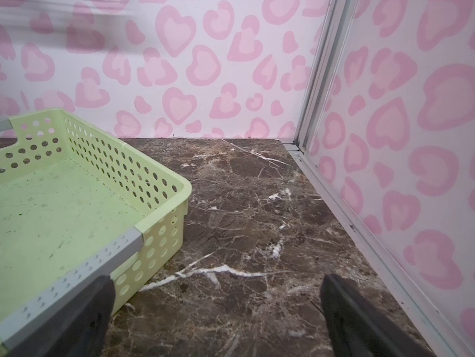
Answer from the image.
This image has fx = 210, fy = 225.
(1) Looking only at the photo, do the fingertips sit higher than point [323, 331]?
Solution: Yes.
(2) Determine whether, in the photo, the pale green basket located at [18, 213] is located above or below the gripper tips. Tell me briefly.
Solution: The pale green basket located at [18, 213] appears above the gripper tips in the photo.
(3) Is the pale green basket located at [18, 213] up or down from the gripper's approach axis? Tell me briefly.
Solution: It's down.
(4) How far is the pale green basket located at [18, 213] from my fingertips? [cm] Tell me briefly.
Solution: The pale green basket located at [18, 213] is 30.2 centimetres away.
